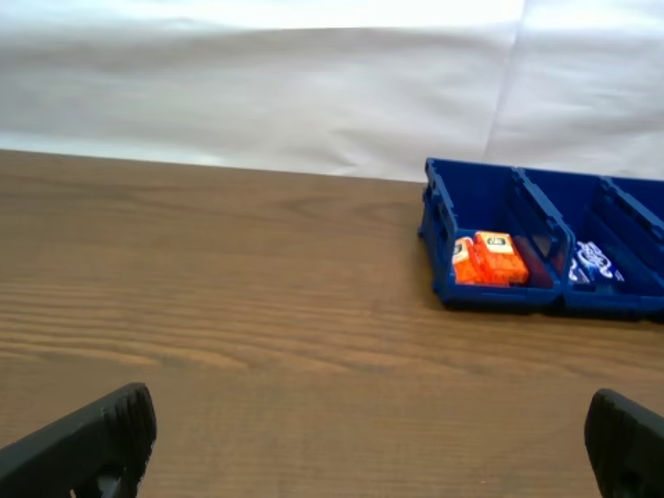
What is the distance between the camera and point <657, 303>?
Approx. 370mm
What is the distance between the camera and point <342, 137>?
Approx. 585mm
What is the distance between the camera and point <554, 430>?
Approx. 291mm
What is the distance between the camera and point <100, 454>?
Approx. 86mm
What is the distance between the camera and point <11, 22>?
Approx. 545mm
